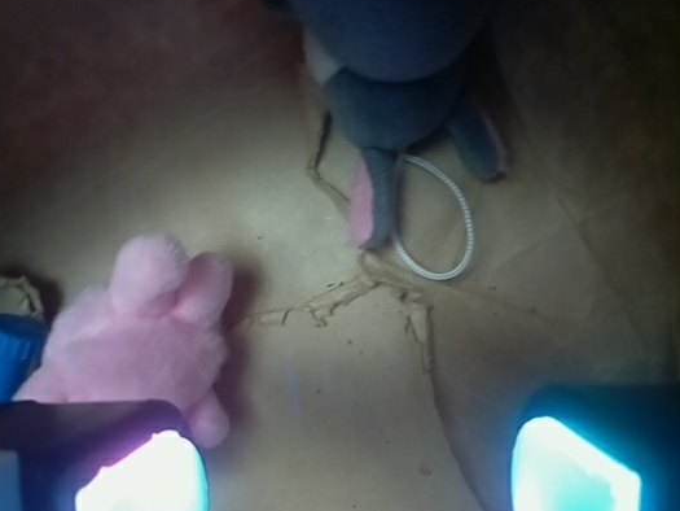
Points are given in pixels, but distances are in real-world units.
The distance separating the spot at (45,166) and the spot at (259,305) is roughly 8.0 cm.
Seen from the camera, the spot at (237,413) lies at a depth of 13.2 cm.
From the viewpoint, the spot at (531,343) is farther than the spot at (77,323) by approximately 2.0 cm.
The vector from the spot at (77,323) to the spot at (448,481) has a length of 11.0 cm.
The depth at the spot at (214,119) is 13.3 cm.
